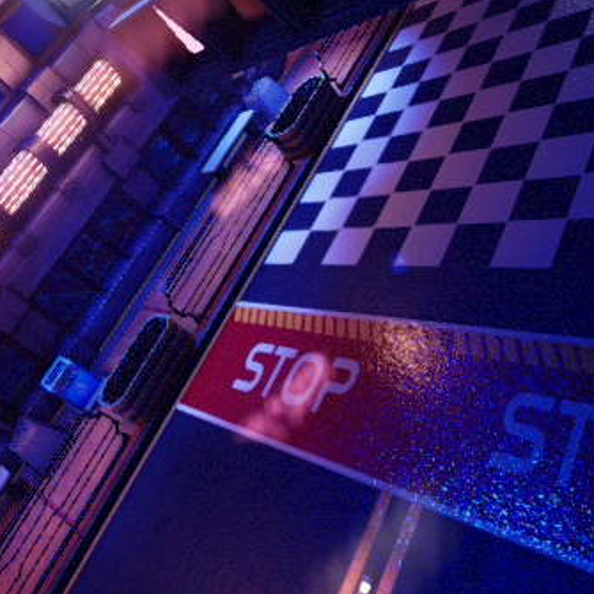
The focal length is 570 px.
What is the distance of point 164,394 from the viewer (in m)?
12.0

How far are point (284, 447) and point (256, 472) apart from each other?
2.08 feet

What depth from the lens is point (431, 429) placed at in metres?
8.01

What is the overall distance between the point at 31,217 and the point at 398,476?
429 inches

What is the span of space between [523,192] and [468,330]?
2.72 m

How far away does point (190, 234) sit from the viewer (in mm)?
15900

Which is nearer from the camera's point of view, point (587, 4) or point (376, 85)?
point (587, 4)

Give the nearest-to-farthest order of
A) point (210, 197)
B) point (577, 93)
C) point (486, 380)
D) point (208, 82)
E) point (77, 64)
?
point (208, 82), point (486, 380), point (577, 93), point (77, 64), point (210, 197)

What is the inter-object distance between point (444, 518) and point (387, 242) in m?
5.29

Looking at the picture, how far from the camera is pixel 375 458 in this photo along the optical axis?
8273mm

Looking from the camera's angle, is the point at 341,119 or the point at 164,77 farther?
the point at 341,119

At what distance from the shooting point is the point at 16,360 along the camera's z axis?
564 inches

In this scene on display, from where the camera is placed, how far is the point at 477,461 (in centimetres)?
737

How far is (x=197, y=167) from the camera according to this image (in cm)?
1687

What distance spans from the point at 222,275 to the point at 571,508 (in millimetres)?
8951

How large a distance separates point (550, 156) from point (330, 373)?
17.0ft

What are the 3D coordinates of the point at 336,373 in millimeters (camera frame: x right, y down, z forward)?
(638, 1269, 9696)

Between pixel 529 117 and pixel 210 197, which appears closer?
pixel 529 117

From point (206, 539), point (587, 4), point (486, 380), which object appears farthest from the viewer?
point (587, 4)

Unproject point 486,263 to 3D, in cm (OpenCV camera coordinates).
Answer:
(298, -55, 916)

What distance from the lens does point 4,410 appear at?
45.8ft

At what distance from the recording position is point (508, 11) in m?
13.2

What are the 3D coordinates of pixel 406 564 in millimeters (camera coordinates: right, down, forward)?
(1321, 3248, 7137)
